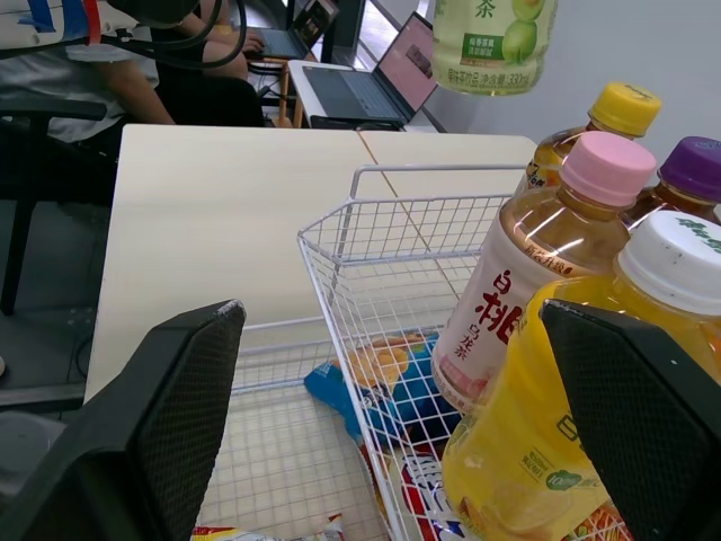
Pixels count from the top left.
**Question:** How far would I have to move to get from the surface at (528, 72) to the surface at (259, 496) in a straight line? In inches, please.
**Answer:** 14.2 in

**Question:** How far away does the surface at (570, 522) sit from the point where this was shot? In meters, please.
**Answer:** 0.170 m

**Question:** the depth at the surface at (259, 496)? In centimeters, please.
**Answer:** 36.0 cm

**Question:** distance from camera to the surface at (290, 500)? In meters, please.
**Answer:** 0.362 m

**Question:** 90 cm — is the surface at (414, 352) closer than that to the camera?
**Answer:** yes

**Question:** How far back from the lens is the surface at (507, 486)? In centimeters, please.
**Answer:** 16.5 cm

